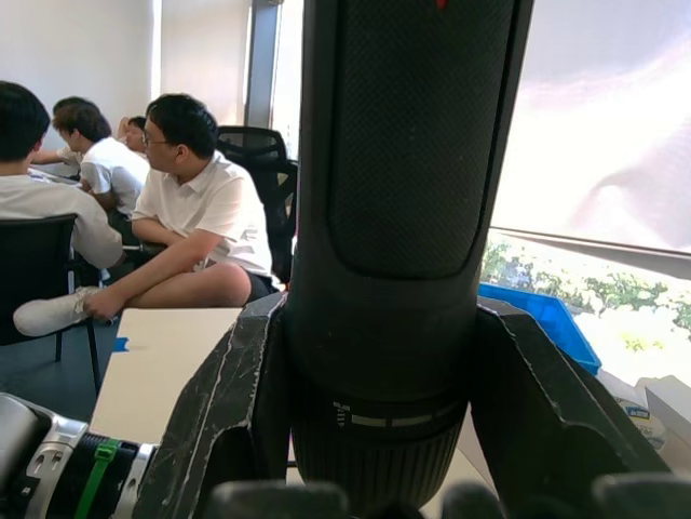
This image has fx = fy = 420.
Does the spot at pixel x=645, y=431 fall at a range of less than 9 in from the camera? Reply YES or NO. NO.
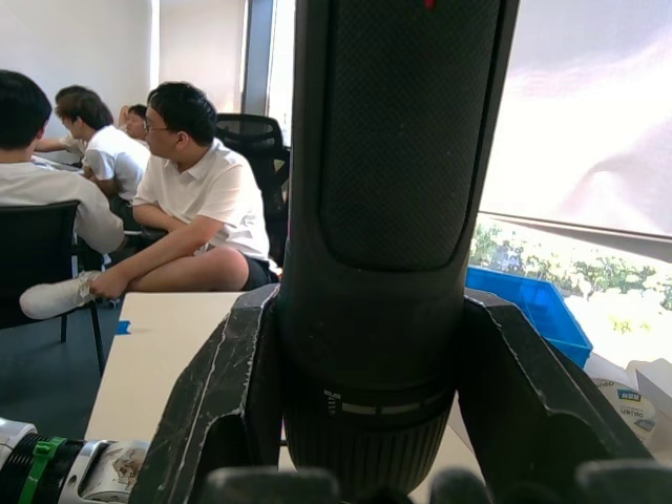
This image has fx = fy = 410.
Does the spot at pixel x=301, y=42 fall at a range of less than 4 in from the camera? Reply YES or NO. YES.
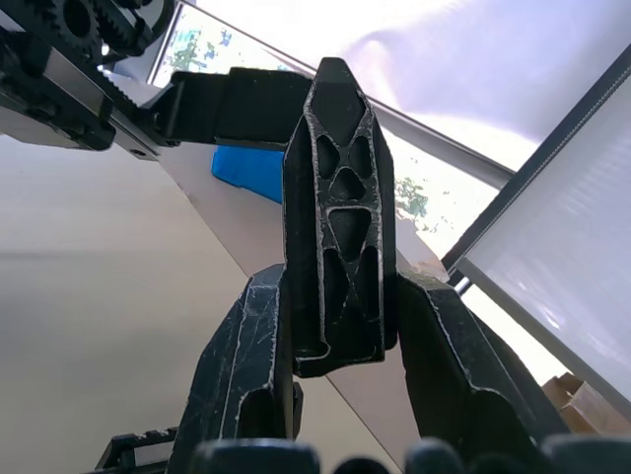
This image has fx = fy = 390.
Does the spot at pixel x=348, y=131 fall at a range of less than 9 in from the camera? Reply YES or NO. YES.
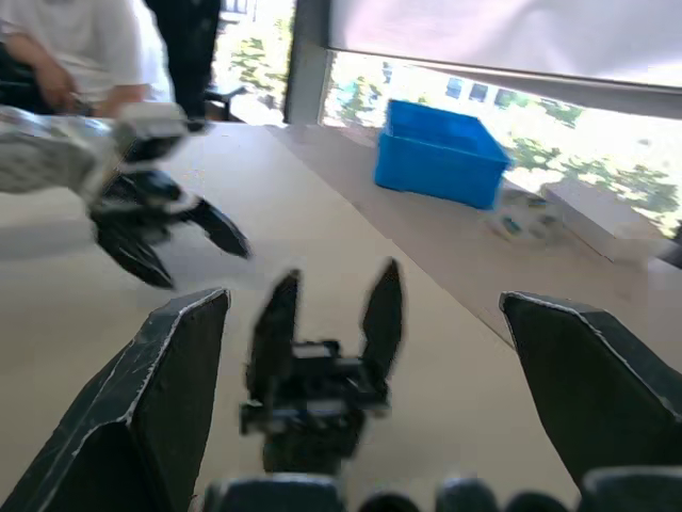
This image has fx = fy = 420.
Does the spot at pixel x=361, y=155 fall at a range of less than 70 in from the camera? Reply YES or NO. YES.
